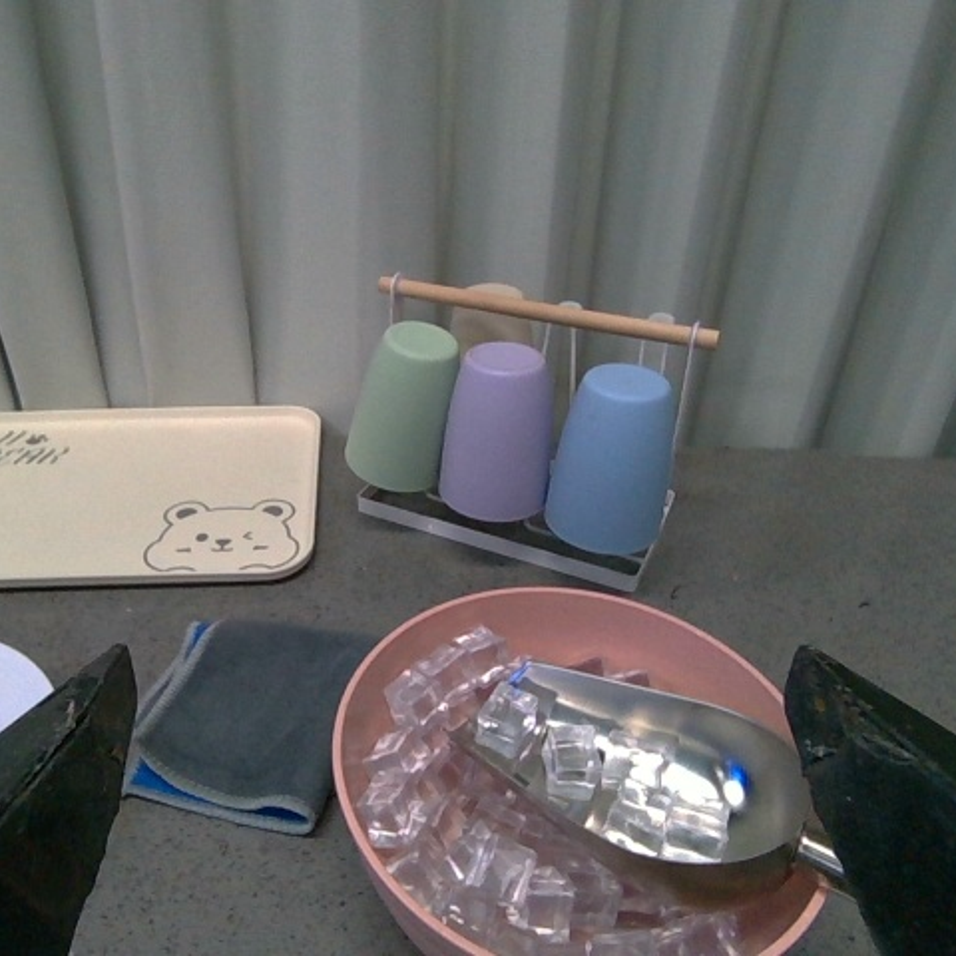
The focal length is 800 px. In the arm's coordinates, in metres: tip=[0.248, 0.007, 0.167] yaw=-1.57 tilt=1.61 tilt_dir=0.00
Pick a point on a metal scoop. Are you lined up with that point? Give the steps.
Metal scoop: pixel (640, 769)
Where the gripper would land if lowered vertically: below the picture
Gap right in the picture ≈ 0.095 m
Gap up in the picture ≈ 0.160 m
Picture right, in the arm's axes = (cos(yaw), sin(yaw)) = (cos(-1.57), sin(-1.57)) = (0.001, -1.000)
Picture up, in the arm's axes = (-sin(yaw), cos(yaw)) = (1.000, 0.001)
Move = gap right * picture right + gap up * picture up = 0.095 * (0.001, -1.000) + 0.160 * (1.000, 0.001) = (0.160, -0.095) m
Target = tip + move = (0.248, 0.007) + (0.160, -0.095) = (0.408, -0.088) m
Length of the move = sqrt(0.160^2 + (-0.095)^2) = 0.186 m
Lined up (within 0.02 m)? 0.186 >= 0.02, so no
